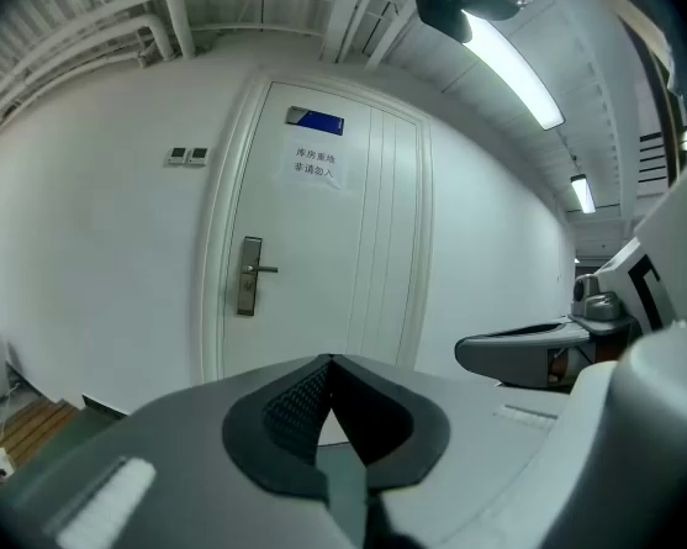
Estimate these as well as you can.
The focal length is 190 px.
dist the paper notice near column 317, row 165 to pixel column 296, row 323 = 72.2 centimeters.
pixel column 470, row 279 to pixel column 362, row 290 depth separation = 22.8 centimeters.
